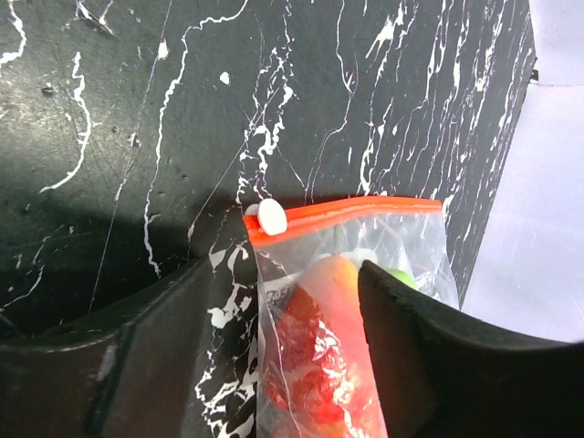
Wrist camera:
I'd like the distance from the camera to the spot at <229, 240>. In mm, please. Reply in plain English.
Somewhere near 159 millimetres.
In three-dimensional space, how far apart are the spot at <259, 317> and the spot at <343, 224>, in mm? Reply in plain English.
Around 80 millimetres.
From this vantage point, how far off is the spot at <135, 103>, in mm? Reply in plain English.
Its depth is about 114 millimetres.
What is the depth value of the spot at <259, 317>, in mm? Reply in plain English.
Roughly 171 millimetres.
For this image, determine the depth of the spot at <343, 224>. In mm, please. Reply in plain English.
I'd estimate 218 millimetres.
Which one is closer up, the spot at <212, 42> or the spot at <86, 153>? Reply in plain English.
The spot at <86, 153>, by the look of it.
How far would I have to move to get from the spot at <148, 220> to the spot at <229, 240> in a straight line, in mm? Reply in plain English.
Roughly 41 millimetres.
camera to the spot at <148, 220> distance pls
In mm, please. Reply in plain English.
127 millimetres or so.
